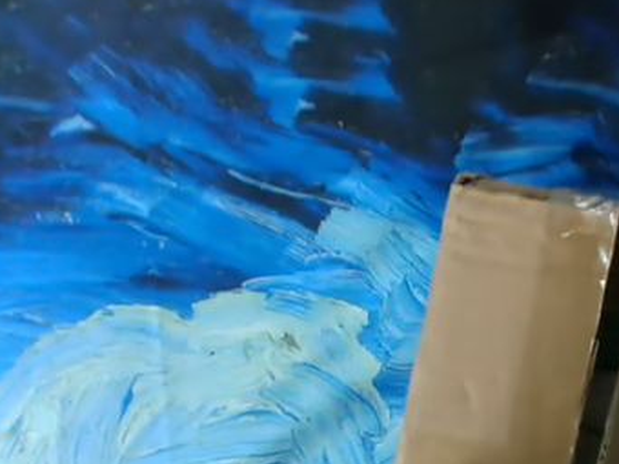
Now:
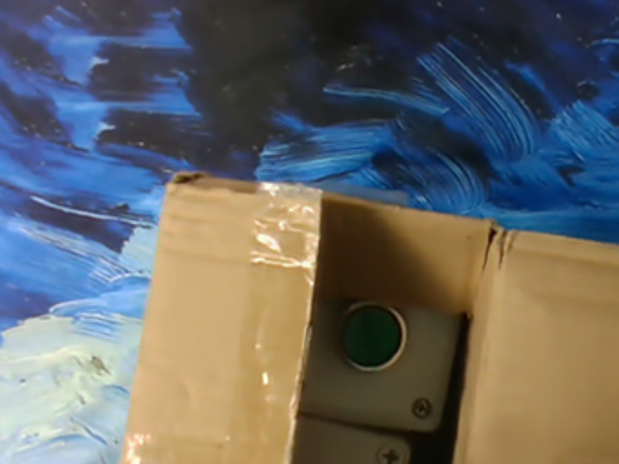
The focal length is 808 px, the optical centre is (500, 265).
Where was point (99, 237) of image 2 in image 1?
[295, 215]
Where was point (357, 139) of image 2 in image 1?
[557, 131]
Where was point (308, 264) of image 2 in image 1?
[600, 275]
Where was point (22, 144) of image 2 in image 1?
[219, 117]
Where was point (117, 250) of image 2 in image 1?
[313, 229]
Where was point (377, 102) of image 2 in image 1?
[579, 95]
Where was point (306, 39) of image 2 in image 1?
[511, 25]
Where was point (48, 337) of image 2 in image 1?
[240, 311]
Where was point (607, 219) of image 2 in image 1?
out of view
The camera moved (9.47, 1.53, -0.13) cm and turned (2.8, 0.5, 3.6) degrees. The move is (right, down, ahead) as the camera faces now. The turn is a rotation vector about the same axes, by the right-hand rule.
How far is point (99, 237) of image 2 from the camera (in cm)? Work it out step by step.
Match in image 1: (295, 215)
Lens distortion: small
Corrected for the turn = (295, 215) rotated by (-2.8, -0.5, -3.6) degrees = (286, 268)
Parallax in x = 286 − 99 = 187 px
Pixels from centre = 286 − 500 = -214 px
Depth = (focal length × move right − pixels from centre × move ahead) / parallax = (808 × 9.47 − (-214) × (-0.13)) / 187 = (7651.76 − 27.82) / 187 = 7623.94 / 187 = 40.8 cm
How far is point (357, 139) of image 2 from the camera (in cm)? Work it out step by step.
Match in image 1: (557, 131)
Lens distortion: small
Corrected for the turn = (557, 131) rotated by (-2.8, -0.5, -3.6) degrees = (542, 168)
Parallax in x = 542 − 357 = 185 px
Pixels from centre = 542 − 500 = 42 px
Depth = (focal length × move right − pixels from centre × move ahead) / parallax = (808 × 9.47 − 42 × (-0.13)) / 185 = (7651.76 − (-5.46)) / 185 = 7657.22 / 185 = 41.4 cm
